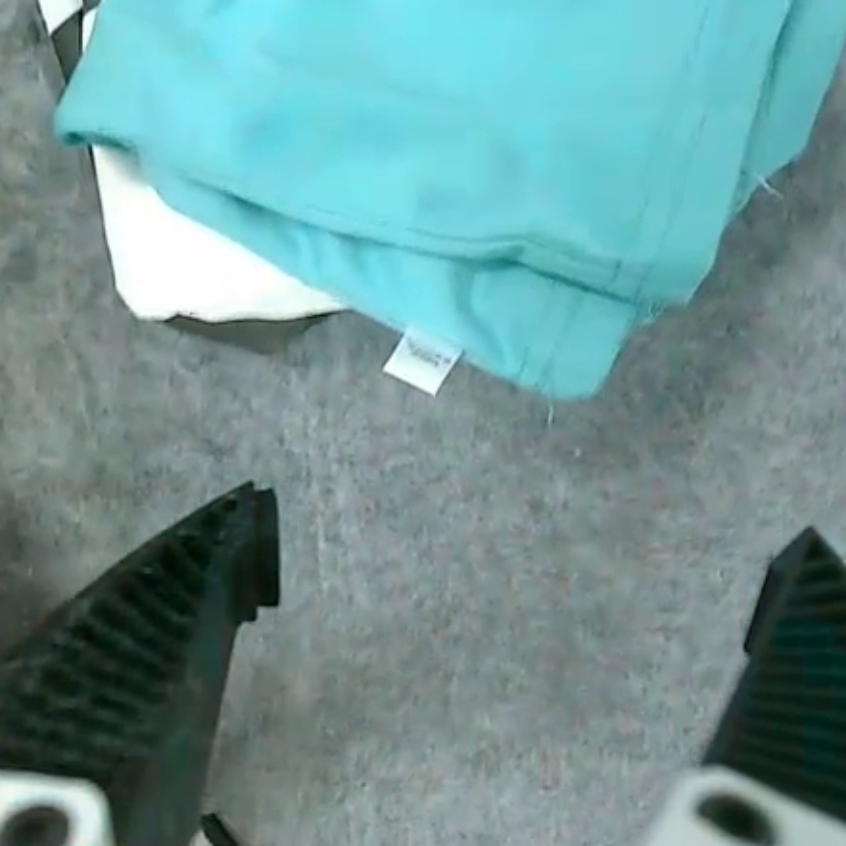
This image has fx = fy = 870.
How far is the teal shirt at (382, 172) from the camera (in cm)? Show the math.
Actual size ≈ 17.5 cm
Opposite edges: (96, 172), (774, 172)
Size in pixels = 774 - 96 = 678 px
Depth = focal length · actual size / size in pixels = 870 · 17.5 / 678 = 22.5 cm
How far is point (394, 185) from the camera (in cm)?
20.8
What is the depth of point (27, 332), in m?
0.267
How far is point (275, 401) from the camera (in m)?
0.273
